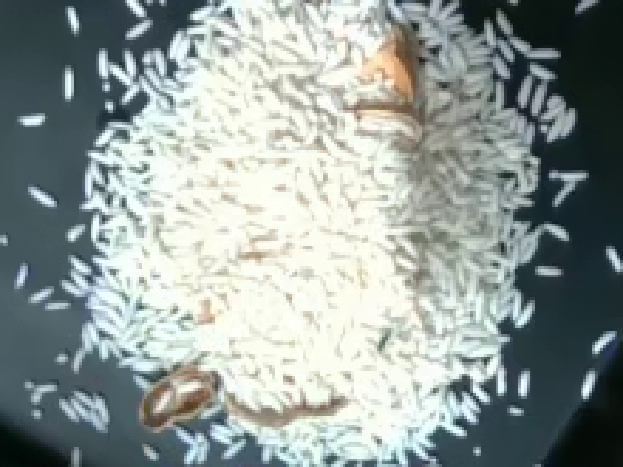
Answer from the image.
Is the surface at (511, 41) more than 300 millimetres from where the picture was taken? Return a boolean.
false
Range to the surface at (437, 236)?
200 millimetres
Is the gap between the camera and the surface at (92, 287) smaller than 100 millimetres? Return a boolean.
false
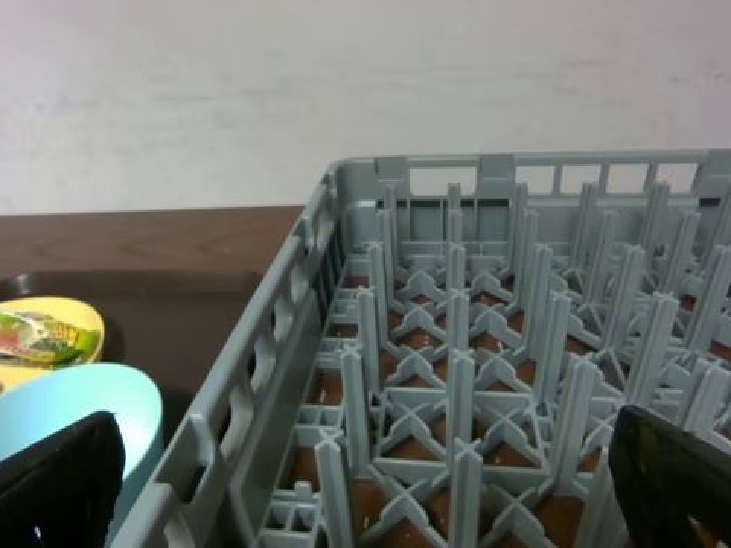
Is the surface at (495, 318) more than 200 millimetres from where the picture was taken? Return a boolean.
true
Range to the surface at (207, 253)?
528 millimetres
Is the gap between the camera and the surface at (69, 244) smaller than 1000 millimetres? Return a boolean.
true
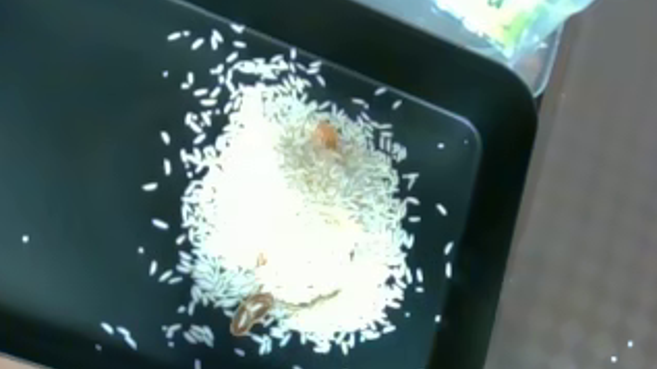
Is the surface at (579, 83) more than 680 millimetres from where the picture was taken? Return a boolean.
false
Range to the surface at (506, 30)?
347 millimetres
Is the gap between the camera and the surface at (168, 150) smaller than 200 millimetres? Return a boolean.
false
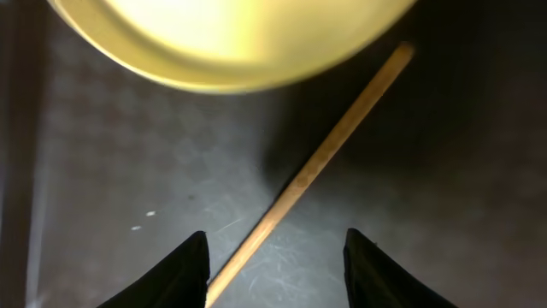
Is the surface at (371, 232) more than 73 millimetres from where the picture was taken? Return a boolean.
true
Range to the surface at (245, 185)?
136 millimetres
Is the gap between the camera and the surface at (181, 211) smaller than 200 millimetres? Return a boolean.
true
